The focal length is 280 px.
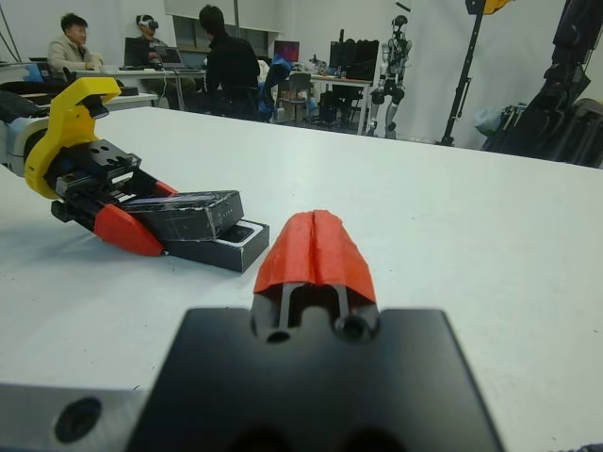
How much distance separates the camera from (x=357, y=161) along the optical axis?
0.45 meters

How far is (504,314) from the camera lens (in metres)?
0.19

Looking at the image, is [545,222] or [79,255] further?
[545,222]

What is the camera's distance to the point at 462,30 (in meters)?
2.27

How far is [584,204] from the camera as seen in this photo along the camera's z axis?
0.35 metres

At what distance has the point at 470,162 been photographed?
0.47 m

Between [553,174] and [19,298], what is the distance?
64.7cm

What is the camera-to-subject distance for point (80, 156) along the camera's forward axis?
21.1 centimetres

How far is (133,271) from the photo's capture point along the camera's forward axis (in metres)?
0.21

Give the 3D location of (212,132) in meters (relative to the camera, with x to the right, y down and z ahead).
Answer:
(-0.198, -0.225, 0.567)

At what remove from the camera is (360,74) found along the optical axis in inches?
105.15

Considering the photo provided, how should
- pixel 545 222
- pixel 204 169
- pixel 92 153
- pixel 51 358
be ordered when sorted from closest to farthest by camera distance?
pixel 51 358, pixel 92 153, pixel 545 222, pixel 204 169

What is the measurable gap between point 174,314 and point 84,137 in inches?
6.48

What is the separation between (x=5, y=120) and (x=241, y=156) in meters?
0.27

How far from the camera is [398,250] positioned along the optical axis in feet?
0.82

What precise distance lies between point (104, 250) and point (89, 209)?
3.6cm

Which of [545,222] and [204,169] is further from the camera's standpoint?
[204,169]

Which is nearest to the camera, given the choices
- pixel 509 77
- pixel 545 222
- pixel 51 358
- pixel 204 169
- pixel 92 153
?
pixel 51 358

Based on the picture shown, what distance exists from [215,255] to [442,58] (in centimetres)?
298.0

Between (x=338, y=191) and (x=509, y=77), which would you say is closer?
(x=338, y=191)

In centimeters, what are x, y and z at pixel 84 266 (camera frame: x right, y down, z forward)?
(-17.3, 1.7, 21.3)

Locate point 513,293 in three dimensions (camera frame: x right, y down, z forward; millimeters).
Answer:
(151, 37, 208)

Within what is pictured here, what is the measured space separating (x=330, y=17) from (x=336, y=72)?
24.06 inches
